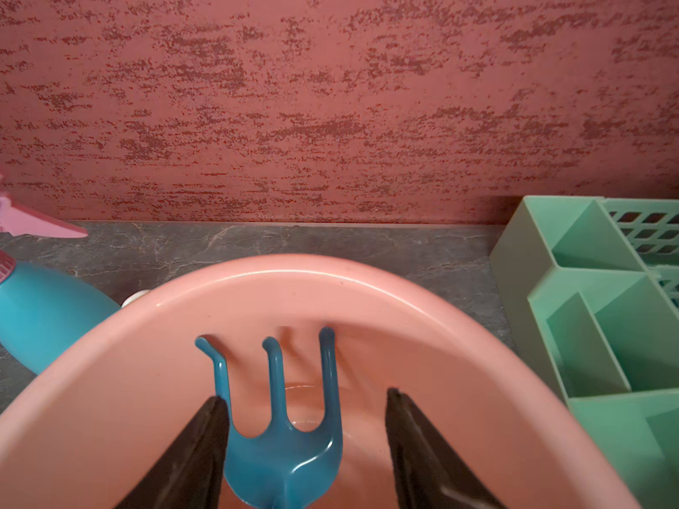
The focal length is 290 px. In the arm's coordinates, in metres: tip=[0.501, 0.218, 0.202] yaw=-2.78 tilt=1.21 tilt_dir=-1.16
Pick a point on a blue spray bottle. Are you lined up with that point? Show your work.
Blue spray bottle: pixel (38, 306)
Spot straight below the gripper: (323, 457)
Error right in the picture: about -0.221 m
Error up in the picture: about 0.093 m
Picture right, in the arm's axes = (cos(yaw), sin(yaw)) = (cos(-2.78), sin(-2.78)) = (-0.935, -0.354)
Picture up, in the arm's axes = (-sin(yaw), cos(yaw)) = (0.354, -0.935)
Move = error right * picture right + error up * picture up = -0.221 * (-0.935, -0.354) + 0.093 * (0.354, -0.935) = (0.240, -0.009) m
New position = tip + move = (0.501, 0.218) + (0.240, -0.009) = (0.741, 0.209) m
Distance to move = sqrt(0.240^2 + (-0.009)^2) = 0.240 m
Lined up (within 0.02 m)? 0.240 >= 0.02, so no
